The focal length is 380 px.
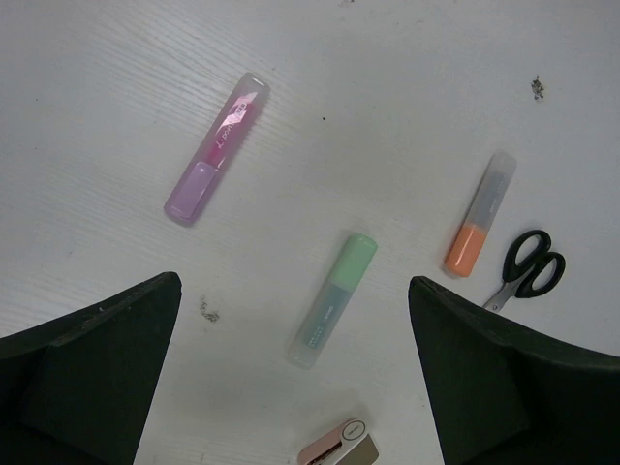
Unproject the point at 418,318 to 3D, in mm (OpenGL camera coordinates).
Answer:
(41, -29, -136)

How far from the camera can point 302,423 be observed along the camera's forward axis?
1.042ft

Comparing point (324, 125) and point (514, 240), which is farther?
point (514, 240)

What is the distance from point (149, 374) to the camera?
123mm

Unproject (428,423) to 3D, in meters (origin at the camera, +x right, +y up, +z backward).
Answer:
(0.115, -0.174, -0.352)

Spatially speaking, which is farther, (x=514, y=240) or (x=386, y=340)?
(x=514, y=240)

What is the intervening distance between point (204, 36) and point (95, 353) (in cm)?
24.8

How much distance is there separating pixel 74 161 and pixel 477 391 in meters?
0.272

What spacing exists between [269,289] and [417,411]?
0.184m

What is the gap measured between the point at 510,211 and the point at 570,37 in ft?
0.574

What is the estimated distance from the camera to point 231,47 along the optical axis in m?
0.274

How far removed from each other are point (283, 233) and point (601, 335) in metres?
0.365

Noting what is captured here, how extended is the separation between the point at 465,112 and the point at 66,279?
34.4 centimetres

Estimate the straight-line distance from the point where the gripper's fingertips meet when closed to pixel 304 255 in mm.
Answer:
154

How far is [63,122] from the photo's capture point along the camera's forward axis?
0.250 meters

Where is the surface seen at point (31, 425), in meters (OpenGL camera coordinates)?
(-0.052, -0.035, -0.071)

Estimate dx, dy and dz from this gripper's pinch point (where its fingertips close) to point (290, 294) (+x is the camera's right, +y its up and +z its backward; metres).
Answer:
(-0.007, -0.028, -0.154)

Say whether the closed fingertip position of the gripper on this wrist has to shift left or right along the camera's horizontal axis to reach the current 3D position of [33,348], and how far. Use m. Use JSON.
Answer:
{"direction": "left", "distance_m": 0.049}

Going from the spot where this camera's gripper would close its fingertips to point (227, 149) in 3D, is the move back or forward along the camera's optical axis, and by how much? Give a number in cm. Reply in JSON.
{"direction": "forward", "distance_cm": 12.0}

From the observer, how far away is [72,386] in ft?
0.270

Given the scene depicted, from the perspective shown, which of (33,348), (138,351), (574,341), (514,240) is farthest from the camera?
(574,341)

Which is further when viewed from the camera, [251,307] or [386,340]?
[386,340]

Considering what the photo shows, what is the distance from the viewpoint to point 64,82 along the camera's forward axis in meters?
0.248

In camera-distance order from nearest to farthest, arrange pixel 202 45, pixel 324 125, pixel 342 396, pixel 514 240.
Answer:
pixel 202 45 < pixel 324 125 < pixel 342 396 < pixel 514 240

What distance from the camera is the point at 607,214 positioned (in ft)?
1.270

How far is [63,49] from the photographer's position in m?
0.246

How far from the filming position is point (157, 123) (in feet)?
0.871
